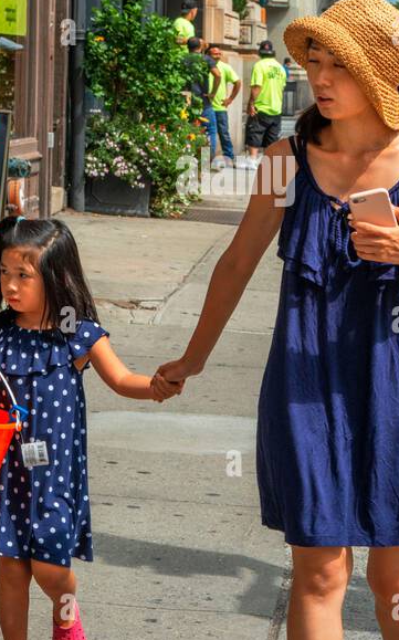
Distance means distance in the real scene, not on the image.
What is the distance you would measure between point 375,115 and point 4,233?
1048 mm

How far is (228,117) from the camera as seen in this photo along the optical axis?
3015 cm

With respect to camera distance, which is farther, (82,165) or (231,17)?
(231,17)

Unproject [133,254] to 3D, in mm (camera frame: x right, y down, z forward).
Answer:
(-543, -534, 14880)

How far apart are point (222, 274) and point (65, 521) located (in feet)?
2.58

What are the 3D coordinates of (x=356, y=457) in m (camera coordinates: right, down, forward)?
(0.35, 0.31, 4.12)

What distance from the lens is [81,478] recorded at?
186 inches

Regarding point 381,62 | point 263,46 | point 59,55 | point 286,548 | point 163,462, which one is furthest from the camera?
point 263,46

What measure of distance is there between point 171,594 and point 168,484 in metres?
1.53

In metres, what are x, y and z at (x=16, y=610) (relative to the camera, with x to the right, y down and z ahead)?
(-0.46, 0.74, 4.66)

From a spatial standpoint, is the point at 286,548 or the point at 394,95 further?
the point at 286,548

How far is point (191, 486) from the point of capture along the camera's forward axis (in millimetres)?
7361

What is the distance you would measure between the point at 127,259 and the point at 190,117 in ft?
12.3

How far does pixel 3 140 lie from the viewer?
1067 cm

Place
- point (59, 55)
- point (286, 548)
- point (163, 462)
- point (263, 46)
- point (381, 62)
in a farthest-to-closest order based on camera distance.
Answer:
point (263, 46) > point (59, 55) > point (163, 462) > point (286, 548) > point (381, 62)

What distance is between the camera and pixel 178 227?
17344mm

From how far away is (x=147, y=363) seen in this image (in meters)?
9.86

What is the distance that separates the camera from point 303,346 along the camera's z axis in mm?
4094

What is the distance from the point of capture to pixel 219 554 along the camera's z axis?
20.9 ft

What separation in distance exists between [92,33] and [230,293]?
45.5 feet

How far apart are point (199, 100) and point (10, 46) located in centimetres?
321

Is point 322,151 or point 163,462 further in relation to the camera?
point 163,462

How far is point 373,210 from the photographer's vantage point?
3.99 m
